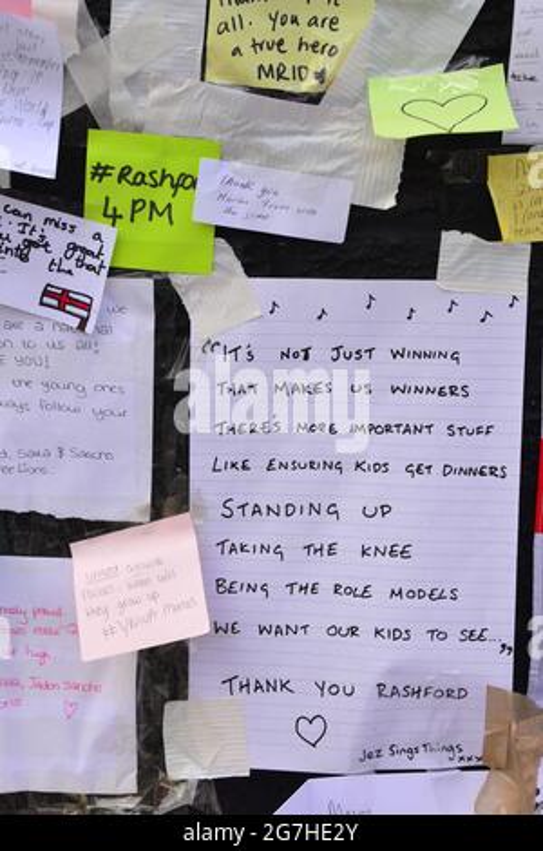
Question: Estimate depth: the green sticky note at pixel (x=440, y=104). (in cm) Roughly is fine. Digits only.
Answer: 80

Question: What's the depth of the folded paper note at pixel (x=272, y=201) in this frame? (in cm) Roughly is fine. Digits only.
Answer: 83

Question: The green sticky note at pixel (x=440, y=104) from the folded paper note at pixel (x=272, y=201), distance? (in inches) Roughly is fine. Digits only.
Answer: 4

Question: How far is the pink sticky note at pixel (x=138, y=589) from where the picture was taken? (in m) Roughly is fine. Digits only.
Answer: 0.85

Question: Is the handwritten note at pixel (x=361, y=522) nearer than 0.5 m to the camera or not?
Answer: no

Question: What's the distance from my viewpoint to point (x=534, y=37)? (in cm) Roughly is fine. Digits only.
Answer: 80

